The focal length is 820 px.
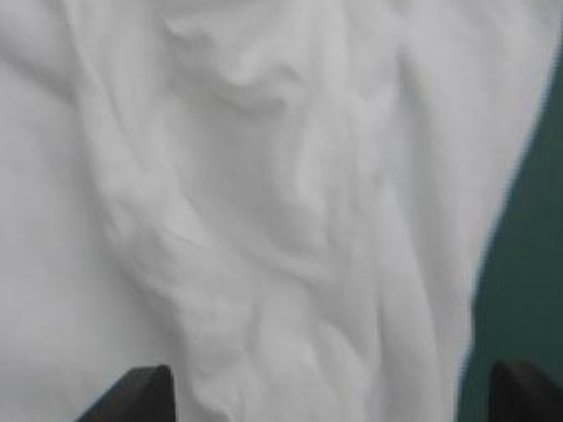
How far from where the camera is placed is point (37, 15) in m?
0.27

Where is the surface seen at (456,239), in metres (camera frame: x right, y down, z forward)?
(0.057, 0.009, 0.264)

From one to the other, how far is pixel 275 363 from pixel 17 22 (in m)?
0.14

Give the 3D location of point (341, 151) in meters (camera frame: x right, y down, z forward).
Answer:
(0.019, -0.019, 0.260)

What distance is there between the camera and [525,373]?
11.2cm

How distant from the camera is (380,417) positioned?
26.8cm

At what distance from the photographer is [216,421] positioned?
0.27m

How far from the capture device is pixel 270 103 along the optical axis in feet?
0.83

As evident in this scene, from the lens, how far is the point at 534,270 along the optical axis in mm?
263

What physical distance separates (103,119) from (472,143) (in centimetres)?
11.6

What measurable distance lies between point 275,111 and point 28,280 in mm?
99

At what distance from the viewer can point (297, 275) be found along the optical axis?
0.882 ft

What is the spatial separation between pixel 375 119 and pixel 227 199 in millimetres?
55

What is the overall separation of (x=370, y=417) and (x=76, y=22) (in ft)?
0.52

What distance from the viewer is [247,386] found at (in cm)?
27.1

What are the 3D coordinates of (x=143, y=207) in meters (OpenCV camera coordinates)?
(-0.045, -0.001, 0.268)

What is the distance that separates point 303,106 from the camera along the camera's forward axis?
253 millimetres
